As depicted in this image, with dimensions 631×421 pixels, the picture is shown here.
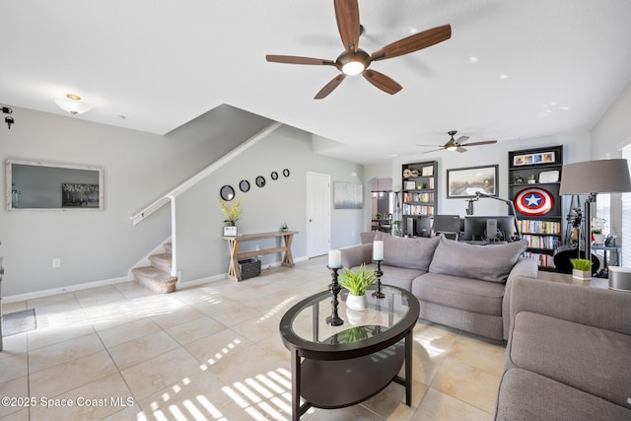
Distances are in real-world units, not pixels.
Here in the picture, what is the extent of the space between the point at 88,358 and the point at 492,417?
9.74 ft

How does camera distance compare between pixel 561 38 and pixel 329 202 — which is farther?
pixel 329 202

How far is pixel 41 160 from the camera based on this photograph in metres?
3.49

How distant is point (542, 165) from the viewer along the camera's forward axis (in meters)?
4.79

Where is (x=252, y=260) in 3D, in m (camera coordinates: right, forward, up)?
(-1.14, 4.63, -0.92)

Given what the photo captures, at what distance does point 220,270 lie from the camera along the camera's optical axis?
14.3 feet

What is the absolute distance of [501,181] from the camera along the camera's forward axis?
17.1 ft

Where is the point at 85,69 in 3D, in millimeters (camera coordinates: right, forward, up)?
(-2214, 2447, 1356)

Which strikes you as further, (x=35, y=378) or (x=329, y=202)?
(x=329, y=202)

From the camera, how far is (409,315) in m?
1.73

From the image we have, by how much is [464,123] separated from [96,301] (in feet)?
19.3

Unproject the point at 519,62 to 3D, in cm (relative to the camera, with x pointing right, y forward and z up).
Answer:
(185, 231, 134)

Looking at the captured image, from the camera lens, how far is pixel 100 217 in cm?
398

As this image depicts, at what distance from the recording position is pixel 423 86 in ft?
9.12

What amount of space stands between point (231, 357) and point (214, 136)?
430 centimetres

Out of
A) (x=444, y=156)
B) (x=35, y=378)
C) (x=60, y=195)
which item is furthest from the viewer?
(x=444, y=156)

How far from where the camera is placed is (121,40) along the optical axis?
2.04m

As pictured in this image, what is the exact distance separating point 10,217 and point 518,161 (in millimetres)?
8237

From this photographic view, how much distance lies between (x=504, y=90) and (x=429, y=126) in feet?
4.31

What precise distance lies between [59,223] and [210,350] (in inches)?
129

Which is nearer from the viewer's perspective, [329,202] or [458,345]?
[458,345]

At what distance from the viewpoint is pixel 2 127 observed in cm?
325

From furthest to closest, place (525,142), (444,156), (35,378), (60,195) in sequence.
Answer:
1. (444,156)
2. (525,142)
3. (60,195)
4. (35,378)
